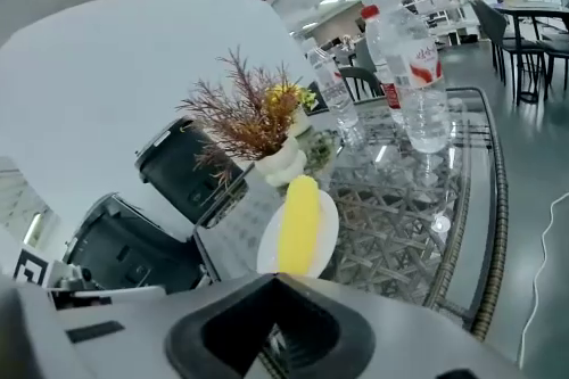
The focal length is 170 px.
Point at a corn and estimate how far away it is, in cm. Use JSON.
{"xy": [301, 217], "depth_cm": 22.6}
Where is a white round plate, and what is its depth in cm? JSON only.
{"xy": [329, 214], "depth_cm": 23.4}
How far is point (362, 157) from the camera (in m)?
0.318
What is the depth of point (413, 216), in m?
0.186
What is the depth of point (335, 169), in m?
0.345
